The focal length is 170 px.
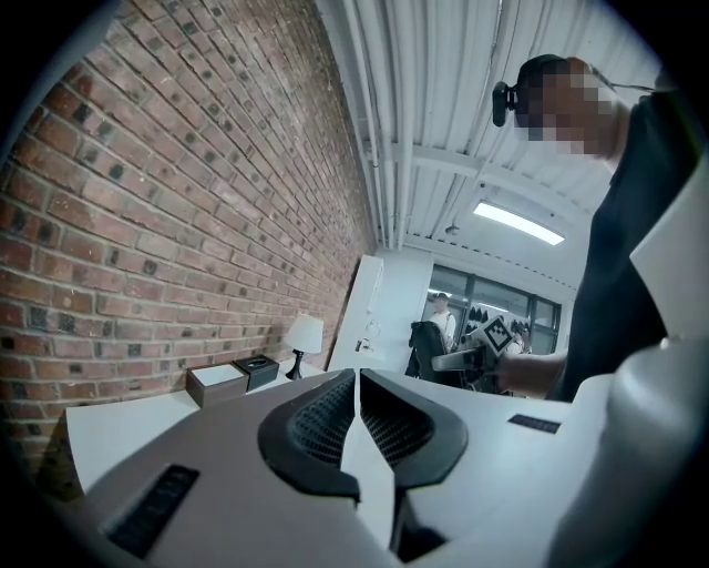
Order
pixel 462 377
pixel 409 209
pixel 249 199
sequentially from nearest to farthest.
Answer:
pixel 462 377, pixel 249 199, pixel 409 209

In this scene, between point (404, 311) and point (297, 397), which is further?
point (404, 311)

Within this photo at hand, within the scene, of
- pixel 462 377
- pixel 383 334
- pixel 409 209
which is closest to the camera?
pixel 462 377

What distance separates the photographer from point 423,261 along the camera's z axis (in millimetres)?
3144

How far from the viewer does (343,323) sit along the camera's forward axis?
2004 millimetres

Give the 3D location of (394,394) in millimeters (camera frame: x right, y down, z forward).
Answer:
(21, 57, 75)

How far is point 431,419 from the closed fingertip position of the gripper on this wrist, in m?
0.06

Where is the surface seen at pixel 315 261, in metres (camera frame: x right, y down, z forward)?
(-0.275, -0.159, 1.152)

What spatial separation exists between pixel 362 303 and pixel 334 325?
0.44 meters

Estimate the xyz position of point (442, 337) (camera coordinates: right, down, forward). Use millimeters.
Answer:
(173, 106, 295)

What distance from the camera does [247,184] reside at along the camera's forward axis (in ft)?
1.65

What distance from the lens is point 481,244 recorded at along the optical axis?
2770mm

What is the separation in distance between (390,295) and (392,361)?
3.813ft

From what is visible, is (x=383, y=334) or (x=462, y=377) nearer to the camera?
(x=462, y=377)

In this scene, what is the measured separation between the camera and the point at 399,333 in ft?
9.20

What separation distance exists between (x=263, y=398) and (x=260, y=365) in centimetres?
79.4

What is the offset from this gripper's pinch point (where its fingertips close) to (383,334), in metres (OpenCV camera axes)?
(0.512, 0.836, 2.710)

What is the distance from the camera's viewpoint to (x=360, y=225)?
1959mm

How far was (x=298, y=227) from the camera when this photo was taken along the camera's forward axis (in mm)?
879

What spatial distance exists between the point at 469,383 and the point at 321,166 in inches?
47.02

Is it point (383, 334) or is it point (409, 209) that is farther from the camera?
point (383, 334)

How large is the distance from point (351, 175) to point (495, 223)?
2.40 m

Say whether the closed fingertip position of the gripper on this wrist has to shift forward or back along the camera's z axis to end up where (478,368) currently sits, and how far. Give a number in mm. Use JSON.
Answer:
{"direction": "forward", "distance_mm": 144}

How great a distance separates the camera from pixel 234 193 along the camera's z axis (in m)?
0.47

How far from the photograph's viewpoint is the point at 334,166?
40.15 inches

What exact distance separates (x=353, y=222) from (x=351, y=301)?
93.4cm

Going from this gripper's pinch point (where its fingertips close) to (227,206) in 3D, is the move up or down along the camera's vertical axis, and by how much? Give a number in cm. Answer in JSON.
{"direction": "up", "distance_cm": 31.7}
